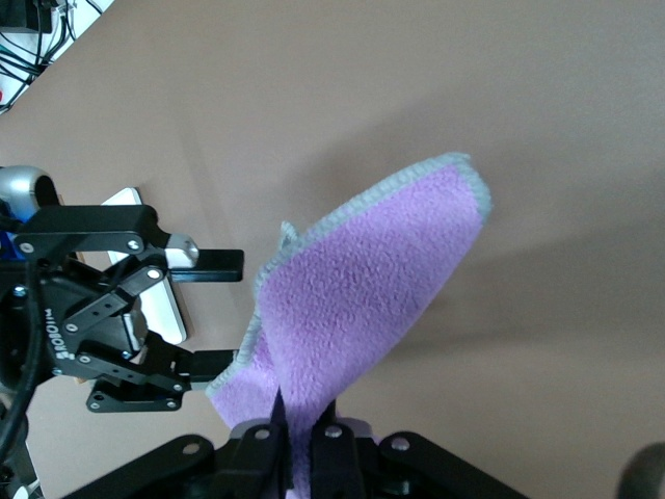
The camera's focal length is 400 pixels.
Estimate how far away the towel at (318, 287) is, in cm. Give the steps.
Physical size ≈ 5.1 cm
Edges: (272, 258), (399, 339)
Size in the image = √((399 - 272)² + (339 - 258)²) = 151 px
Distance from the camera = focal length · physical size / size in the image = 400 · 5.1 / 151 = 13.5 cm
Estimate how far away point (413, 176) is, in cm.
13.2
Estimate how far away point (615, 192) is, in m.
0.310
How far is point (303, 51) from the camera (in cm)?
42.1
